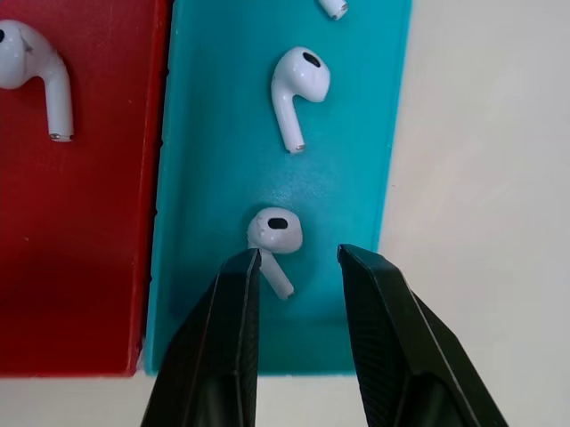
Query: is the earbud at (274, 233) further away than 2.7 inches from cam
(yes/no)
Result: yes
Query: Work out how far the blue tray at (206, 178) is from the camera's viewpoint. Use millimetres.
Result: 115 millimetres
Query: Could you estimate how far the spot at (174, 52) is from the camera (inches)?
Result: 4 inches
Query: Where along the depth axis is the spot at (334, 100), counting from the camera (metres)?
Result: 0.12 metres
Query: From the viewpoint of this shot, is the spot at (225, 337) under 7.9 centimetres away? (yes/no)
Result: yes
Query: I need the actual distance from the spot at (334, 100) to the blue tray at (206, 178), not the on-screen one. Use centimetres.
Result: 5 centimetres
